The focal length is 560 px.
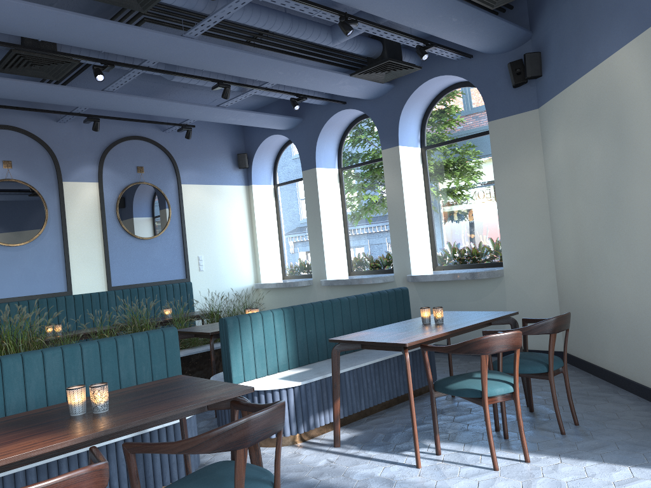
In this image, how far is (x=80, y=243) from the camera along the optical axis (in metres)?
7.68

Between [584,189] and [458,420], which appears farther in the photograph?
[584,189]

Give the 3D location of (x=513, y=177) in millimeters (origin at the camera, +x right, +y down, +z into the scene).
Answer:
(2079, -733, 6219)

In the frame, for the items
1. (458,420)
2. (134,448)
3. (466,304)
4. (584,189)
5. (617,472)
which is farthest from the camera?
(466,304)

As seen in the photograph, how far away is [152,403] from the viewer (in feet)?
8.27

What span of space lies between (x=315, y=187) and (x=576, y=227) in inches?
163

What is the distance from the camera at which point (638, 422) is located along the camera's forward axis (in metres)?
3.86

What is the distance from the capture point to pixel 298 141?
8.73 m

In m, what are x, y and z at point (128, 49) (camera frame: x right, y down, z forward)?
(-1.79, -1.76, 5.11)

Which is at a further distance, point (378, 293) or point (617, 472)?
point (378, 293)

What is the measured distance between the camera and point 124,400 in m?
2.64

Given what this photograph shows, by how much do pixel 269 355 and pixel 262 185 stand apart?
5739 mm

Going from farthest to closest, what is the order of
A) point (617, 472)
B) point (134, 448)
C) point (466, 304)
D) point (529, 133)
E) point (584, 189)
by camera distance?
point (466, 304) > point (529, 133) > point (584, 189) > point (617, 472) > point (134, 448)

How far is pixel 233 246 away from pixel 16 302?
3.39 meters

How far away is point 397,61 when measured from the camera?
634 cm

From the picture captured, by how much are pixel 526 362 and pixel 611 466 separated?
2.81ft

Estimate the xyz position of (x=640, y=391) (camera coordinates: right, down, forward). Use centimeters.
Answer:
(246, 116, 441)

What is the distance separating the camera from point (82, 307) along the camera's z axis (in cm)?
755

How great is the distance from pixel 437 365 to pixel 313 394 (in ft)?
8.30

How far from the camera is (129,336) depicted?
145 inches

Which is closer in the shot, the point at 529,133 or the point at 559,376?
the point at 559,376

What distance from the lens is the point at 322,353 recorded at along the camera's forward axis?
4816 millimetres

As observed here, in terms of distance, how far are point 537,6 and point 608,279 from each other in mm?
2886
